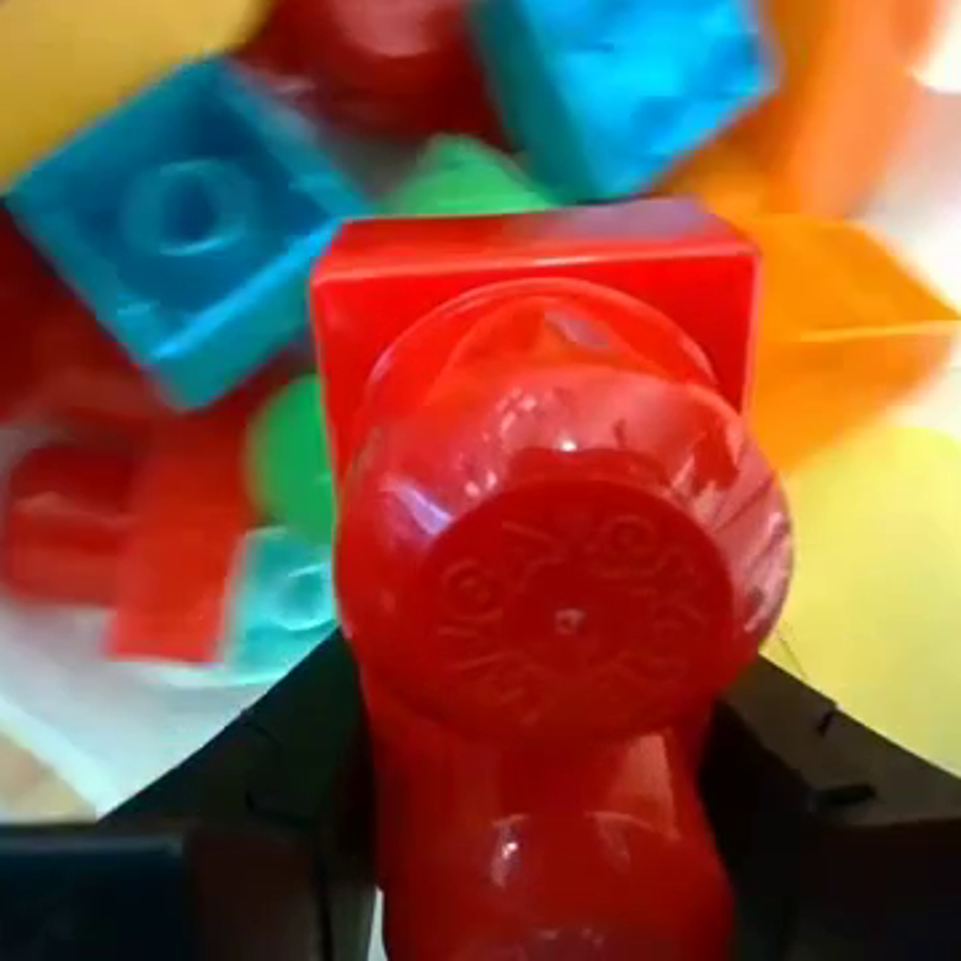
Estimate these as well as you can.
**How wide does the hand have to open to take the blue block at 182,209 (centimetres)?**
approximately 3.7 cm

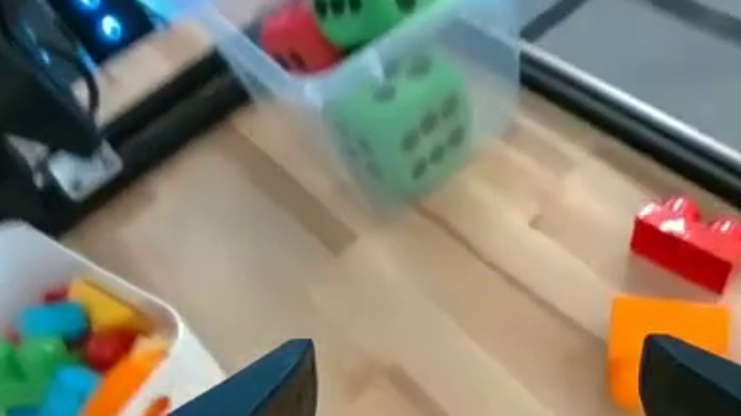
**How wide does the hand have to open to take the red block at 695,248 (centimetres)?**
approximately 3.8 cm

